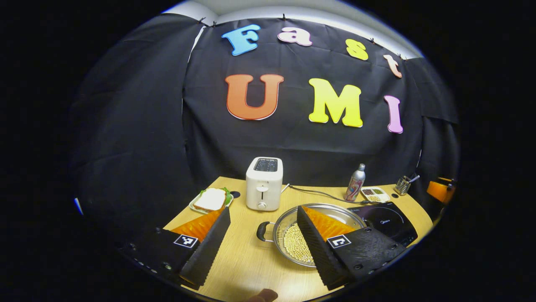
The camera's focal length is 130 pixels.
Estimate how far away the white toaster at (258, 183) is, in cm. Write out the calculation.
Physical span ≈ 10.4 cm
Edge pixels: (246, 182), (281, 185)
Apparent span = √((281 − 246)² + (185 − 182)²) = 35 px
Depth = focal length × physical span ÷ apparent span = 130 × 10.4 ÷ 35 = 38.6 cm
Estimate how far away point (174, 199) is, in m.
0.563
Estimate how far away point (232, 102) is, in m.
0.596
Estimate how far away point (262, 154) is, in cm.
66.7
